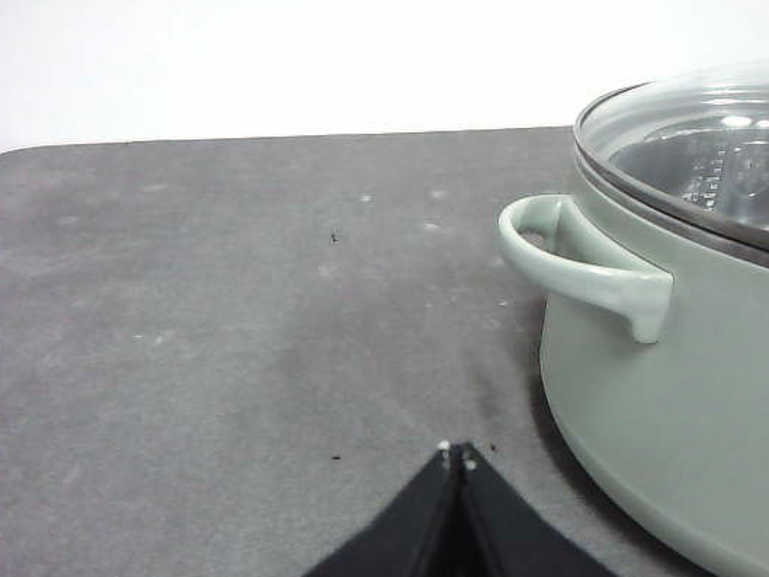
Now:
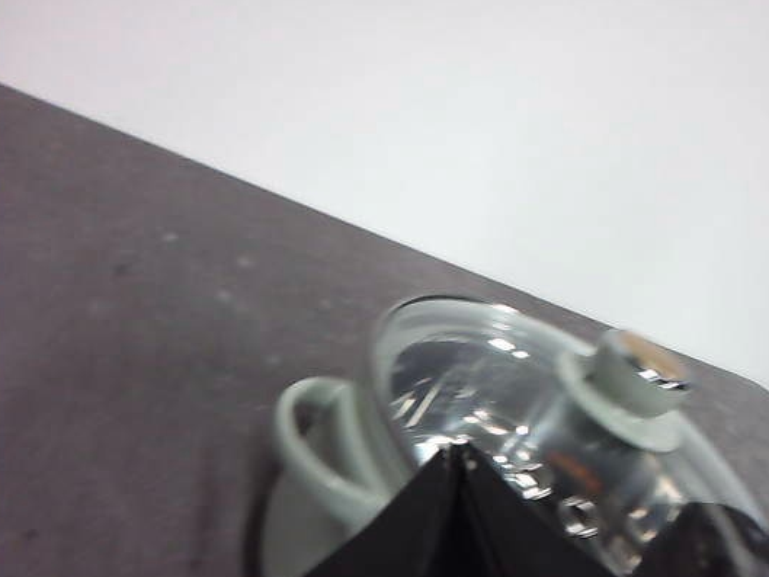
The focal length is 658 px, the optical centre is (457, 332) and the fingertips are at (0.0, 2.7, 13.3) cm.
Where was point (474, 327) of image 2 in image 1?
[693, 114]
